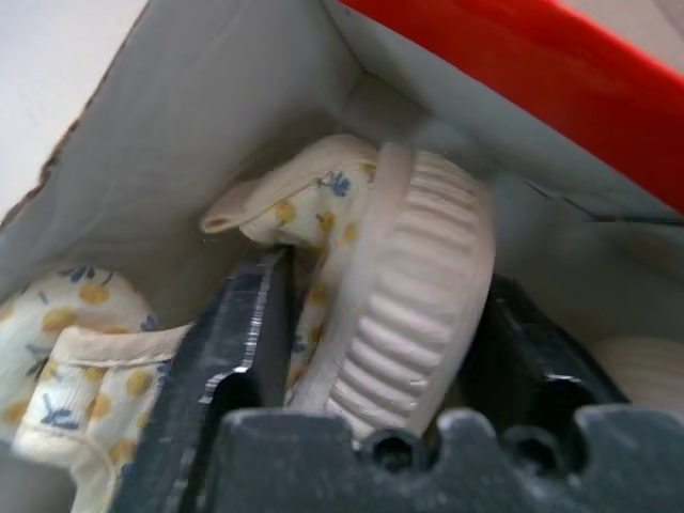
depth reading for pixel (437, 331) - 7 cm
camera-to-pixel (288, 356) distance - 8 cm
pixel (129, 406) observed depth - 8 cm
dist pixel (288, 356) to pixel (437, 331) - 3 cm
